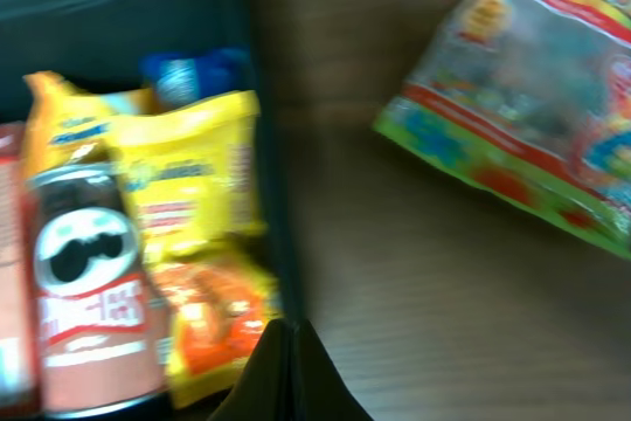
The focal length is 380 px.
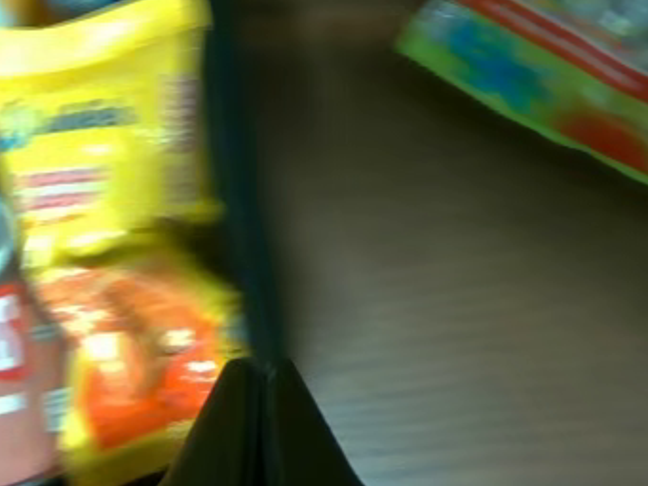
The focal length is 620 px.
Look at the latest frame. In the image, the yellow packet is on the left.
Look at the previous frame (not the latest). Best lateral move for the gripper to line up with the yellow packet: left.
